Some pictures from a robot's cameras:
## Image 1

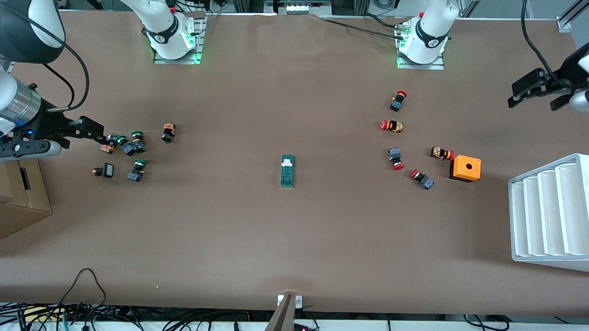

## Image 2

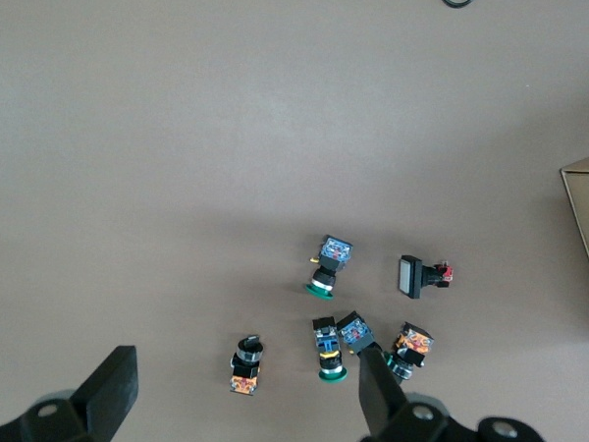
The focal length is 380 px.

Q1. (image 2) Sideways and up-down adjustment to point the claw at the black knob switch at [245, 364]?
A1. left by 29 millimeters, then down by 172 millimeters

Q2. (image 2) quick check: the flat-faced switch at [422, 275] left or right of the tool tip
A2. right

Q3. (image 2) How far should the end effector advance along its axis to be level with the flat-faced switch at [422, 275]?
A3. 317 millimeters

